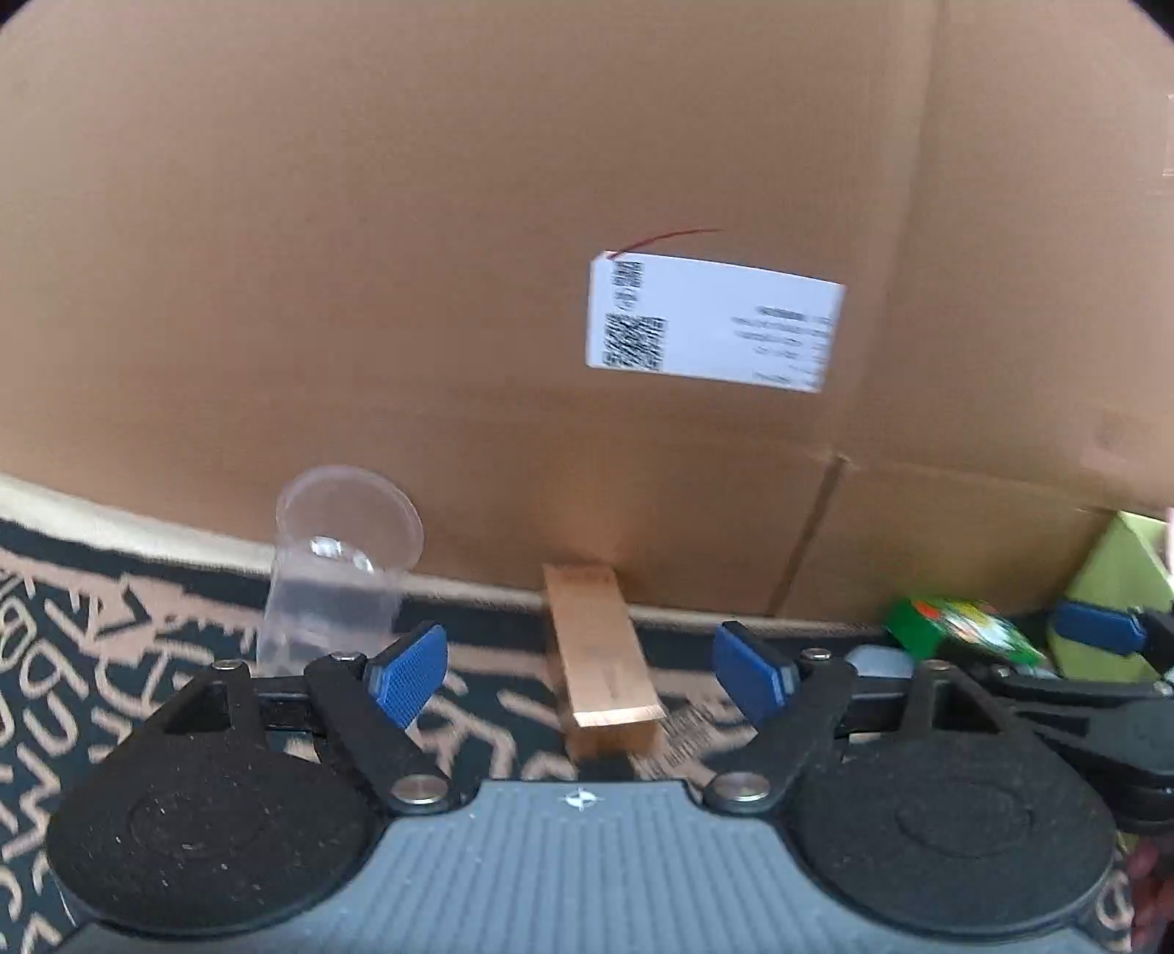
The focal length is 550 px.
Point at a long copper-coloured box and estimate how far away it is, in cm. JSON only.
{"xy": [599, 661], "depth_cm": 19.1}
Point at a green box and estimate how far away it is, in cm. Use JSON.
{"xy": [962, 624], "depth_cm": 20.9}
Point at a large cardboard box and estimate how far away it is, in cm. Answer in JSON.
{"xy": [514, 294], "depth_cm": 16.7}
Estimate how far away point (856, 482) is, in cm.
19.9
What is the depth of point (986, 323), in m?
0.15
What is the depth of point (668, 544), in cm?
22.3
